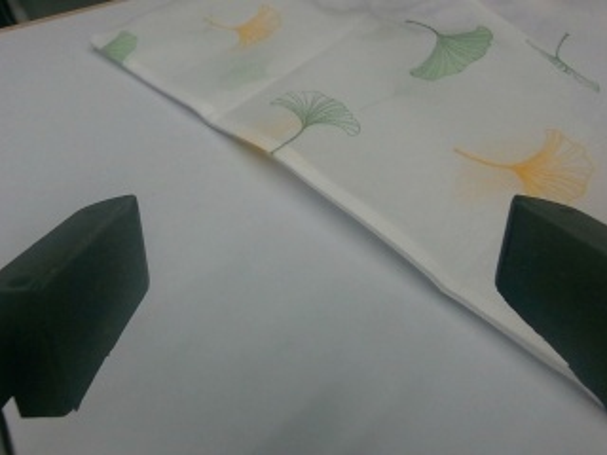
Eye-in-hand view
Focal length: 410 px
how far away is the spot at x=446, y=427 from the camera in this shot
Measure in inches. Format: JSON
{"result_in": 5}
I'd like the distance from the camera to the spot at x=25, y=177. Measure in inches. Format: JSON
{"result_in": 9}
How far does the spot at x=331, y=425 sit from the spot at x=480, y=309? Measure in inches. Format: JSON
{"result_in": 3}
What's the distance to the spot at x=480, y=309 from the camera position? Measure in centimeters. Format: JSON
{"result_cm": 16}
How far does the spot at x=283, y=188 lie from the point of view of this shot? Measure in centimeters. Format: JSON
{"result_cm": 22}
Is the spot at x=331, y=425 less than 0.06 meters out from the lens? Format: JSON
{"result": false}
